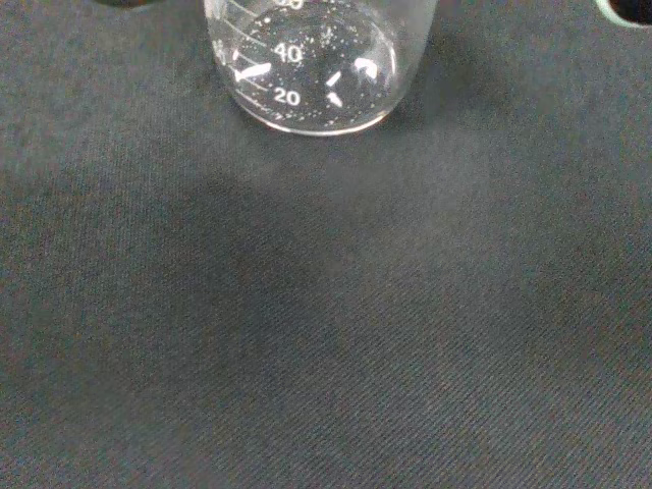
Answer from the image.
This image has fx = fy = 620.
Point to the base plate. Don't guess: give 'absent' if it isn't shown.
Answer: absent
what depth is the cloth located at 326,326 at
Tell me briefly. Don't guess: give 'absent' if it isn't shown.
Answer: I'd say 12.4 centimeters.
Compute the depth of the point at 269,256 in camera coordinates. Tell me briefly.
Answer: Roughly 13.1 centimeters from the viewpoint.
Looking at this photo, what's the depth of the point at 396,326? Tell me briefly.
Answer: About 12.6 centimeters from the camera.
